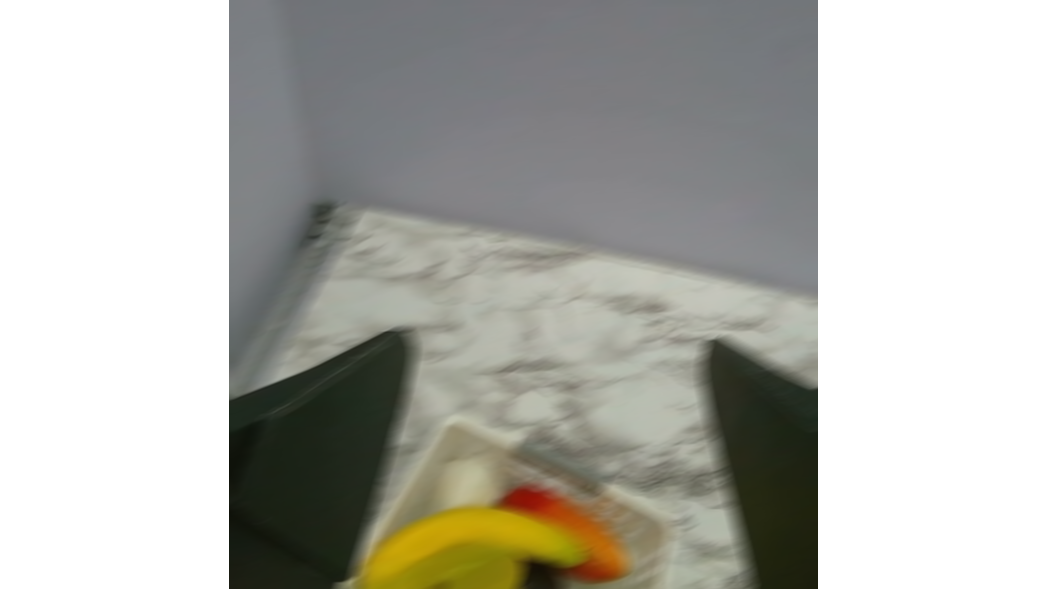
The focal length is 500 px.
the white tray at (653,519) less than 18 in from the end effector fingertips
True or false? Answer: true
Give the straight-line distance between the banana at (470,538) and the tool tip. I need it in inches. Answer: 10.4 in
